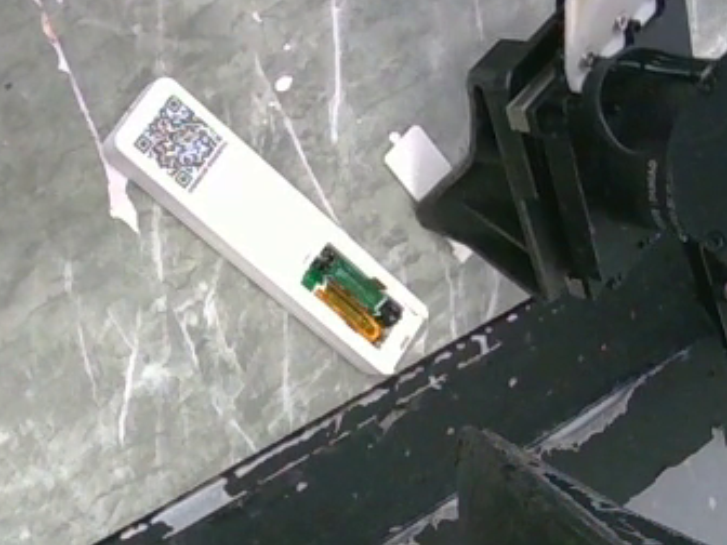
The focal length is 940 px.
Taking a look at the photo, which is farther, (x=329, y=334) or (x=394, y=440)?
(x=394, y=440)

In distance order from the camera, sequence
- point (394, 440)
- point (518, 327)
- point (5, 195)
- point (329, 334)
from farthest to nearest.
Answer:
1. point (518, 327)
2. point (394, 440)
3. point (329, 334)
4. point (5, 195)

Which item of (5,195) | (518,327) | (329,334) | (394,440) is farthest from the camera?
(518,327)

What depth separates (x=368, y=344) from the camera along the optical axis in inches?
15.22

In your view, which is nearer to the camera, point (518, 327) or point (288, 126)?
point (288, 126)

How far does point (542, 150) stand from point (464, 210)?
7.3 centimetres

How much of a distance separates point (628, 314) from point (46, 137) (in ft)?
0.975

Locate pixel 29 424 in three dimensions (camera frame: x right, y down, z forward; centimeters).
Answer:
(-12.4, 5.6, 33.0)

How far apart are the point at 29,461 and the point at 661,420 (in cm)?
31.5

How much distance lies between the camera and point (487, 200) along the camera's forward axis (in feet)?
1.218

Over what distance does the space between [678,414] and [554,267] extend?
0.186 metres

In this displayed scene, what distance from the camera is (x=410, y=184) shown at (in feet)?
1.386

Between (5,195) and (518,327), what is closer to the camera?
(5,195)

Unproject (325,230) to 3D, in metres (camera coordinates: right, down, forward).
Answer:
(-0.016, -0.016, 0.377)

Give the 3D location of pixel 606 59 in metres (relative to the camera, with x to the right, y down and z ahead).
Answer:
(0.073, -0.065, 0.304)

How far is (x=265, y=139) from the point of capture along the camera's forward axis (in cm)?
38.6

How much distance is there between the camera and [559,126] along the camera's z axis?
30.6 centimetres

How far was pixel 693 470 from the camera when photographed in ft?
1.655

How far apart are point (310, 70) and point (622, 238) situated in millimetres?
145

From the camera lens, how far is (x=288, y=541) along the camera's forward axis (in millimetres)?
383

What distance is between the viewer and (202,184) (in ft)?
1.141

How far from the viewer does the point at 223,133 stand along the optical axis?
1.160 ft

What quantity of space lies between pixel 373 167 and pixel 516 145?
4.23 inches
